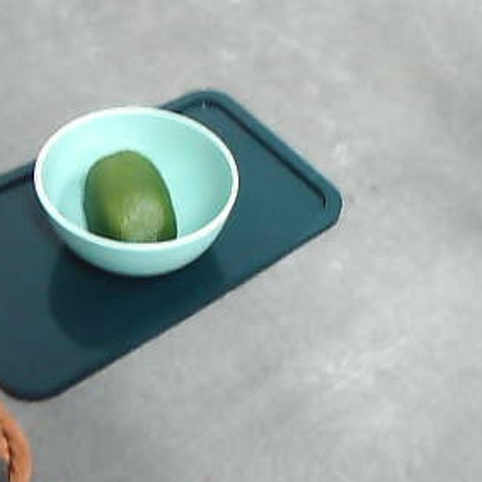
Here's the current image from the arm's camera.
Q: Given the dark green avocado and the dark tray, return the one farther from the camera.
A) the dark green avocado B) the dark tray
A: B
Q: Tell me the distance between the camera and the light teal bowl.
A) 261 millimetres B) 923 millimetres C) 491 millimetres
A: C
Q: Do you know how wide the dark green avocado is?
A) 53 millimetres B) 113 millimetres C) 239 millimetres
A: A
